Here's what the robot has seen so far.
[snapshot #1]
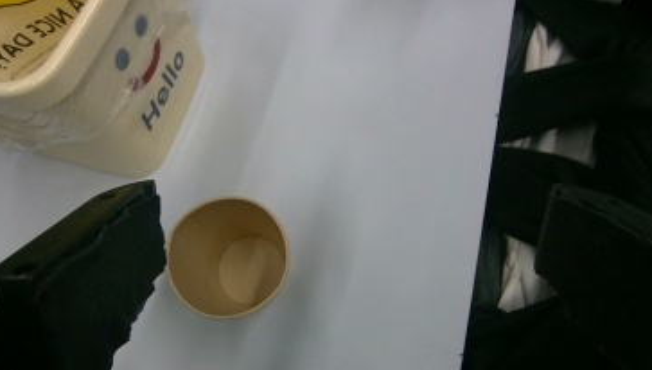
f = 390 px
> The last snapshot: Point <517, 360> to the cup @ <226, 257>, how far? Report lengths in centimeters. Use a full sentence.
The distance of point <517, 360> from the cup @ <226, 257> is about 24.2 centimeters.
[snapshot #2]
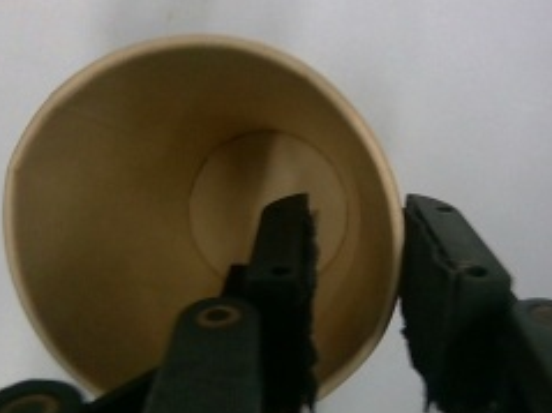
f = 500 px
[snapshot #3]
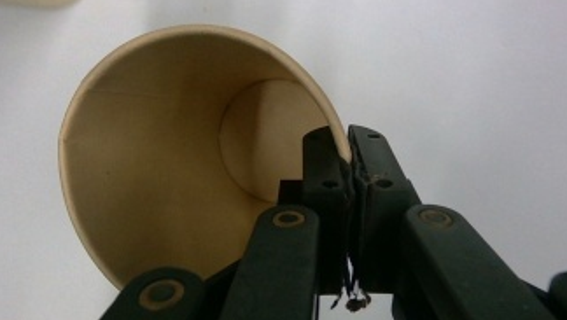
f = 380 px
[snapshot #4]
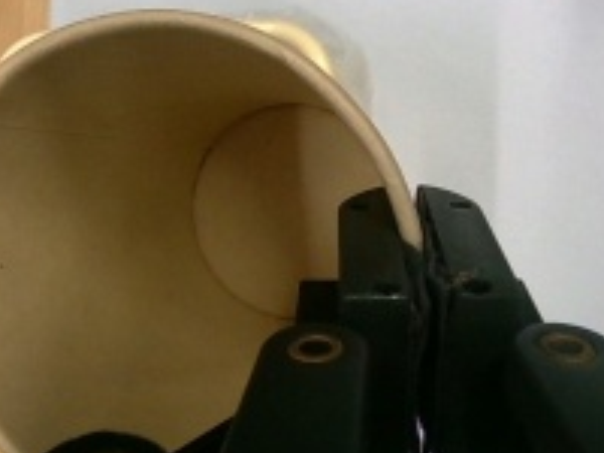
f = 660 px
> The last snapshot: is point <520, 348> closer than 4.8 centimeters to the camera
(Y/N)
N
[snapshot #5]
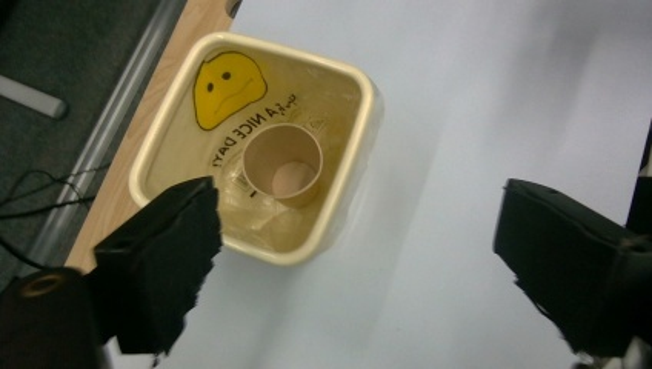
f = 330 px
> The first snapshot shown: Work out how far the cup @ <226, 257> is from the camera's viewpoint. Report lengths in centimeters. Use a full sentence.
The cup @ <226, 257> is at a depth of 30.6 centimeters.
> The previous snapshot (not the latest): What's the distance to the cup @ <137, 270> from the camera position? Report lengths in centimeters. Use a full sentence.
The z-distance from the camera to the cup @ <137, 270> is 16.5 centimeters.
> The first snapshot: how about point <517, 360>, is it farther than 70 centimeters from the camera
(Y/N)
N
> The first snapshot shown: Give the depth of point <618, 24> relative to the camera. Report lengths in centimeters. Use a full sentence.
The z-distance from the camera to point <618, 24> is 37.8 centimeters.
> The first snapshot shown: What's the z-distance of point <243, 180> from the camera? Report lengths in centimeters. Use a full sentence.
Judging by eye, point <243, 180> is 33.0 centimeters from the camera.
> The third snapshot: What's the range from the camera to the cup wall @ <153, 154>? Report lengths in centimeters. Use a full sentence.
The depth of the cup wall @ <153, 154> is 13.5 centimeters.
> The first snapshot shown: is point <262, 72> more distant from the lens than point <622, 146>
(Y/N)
Y
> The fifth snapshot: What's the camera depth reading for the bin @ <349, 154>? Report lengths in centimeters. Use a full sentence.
Judging by eye, the bin @ <349, 154> is 23.9 centimeters from the camera.
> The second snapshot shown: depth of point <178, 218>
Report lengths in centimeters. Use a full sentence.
Measured from the camera, point <178, 218> is 16.1 centimeters away.
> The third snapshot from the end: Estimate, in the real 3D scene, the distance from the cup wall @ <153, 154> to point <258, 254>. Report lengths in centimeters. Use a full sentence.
A string stretched from the cup wall @ <153, 154> to point <258, 254> would measure 8.2 centimeters.
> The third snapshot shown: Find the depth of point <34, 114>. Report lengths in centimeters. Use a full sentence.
From the lens, point <34, 114> is about 20.5 centimeters away.
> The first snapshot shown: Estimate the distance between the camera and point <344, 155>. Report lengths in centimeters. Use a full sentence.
The image puts point <344, 155> at a depth of 33.5 centimeters.
